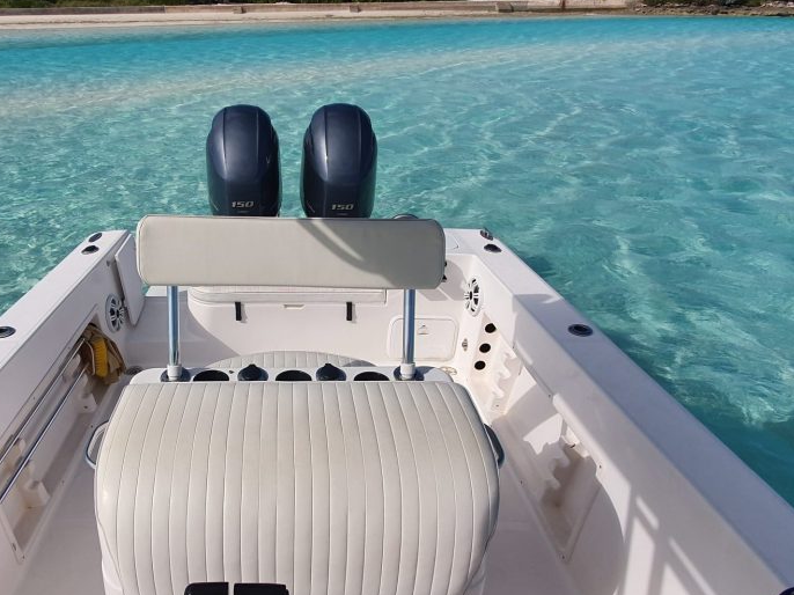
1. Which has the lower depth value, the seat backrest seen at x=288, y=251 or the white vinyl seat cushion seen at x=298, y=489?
white vinyl seat cushion
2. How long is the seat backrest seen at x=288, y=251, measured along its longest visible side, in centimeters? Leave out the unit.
80.3
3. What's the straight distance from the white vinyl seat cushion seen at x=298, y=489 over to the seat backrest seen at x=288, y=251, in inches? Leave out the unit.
28.0
